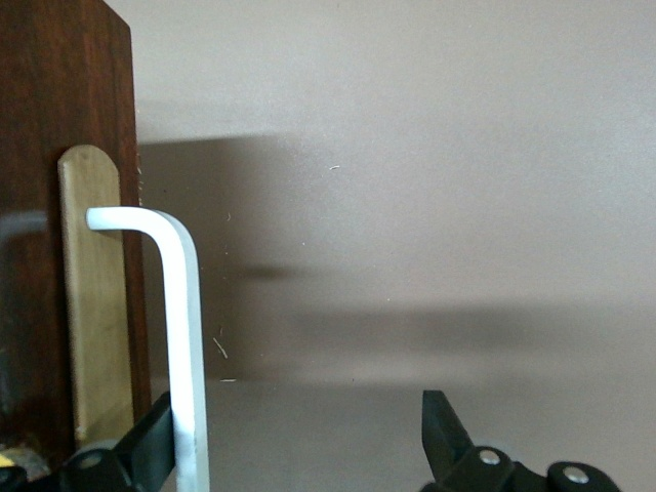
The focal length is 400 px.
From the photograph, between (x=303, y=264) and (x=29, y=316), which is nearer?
(x=29, y=316)

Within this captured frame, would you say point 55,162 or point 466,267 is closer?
point 55,162

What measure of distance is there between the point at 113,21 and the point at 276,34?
12.3 cm

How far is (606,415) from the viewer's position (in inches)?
10.33

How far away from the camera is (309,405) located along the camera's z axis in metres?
0.28

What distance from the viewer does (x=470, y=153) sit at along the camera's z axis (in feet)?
0.85

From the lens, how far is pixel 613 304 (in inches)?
10.14

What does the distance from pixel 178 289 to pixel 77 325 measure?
3.9 cm

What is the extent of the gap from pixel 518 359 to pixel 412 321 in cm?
7.5

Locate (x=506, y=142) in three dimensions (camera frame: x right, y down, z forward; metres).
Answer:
(0.114, -0.070, 0.256)

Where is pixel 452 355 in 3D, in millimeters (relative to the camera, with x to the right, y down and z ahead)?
(82, 71, 269)

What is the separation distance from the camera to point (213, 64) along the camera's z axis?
268 millimetres

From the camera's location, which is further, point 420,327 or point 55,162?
point 420,327

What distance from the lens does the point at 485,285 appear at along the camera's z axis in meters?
0.26

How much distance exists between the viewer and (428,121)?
26.0cm

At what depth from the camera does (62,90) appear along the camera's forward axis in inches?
5.49

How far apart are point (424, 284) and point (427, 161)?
8.2 cm

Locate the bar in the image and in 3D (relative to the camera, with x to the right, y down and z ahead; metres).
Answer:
(185, 338), at (-0.048, 0.029, 0.131)
